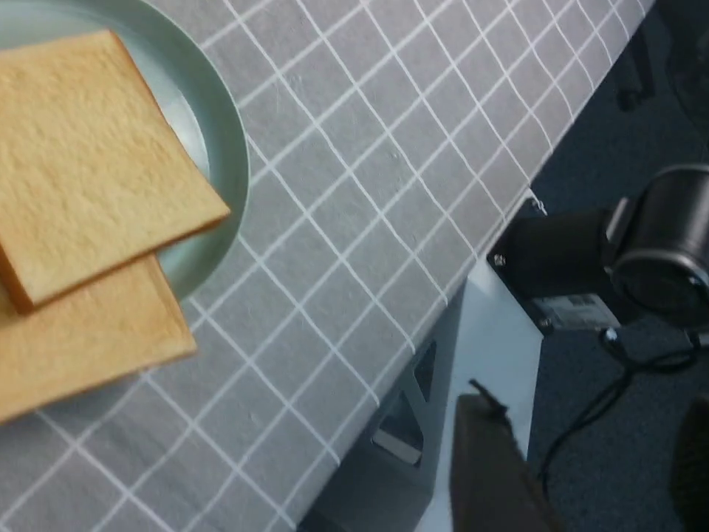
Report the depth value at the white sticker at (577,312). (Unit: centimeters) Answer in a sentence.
From where the picture was taken, the white sticker at (577,312) is about 51 centimeters away.
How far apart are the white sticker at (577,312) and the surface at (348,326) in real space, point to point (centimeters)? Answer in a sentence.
The 3D distance between the white sticker at (577,312) and the surface at (348,326) comes to 19 centimeters.
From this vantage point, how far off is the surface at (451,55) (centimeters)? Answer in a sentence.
The surface at (451,55) appears at a camera distance of 53 centimeters.
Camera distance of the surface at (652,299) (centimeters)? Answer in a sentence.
Relative to the camera, the surface at (652,299) sits at a depth of 46 centimeters.
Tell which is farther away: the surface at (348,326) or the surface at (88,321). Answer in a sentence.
Between the surface at (348,326) and the surface at (88,321), the object deeper in the scene is the surface at (348,326).
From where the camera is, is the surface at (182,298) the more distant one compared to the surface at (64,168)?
Yes.
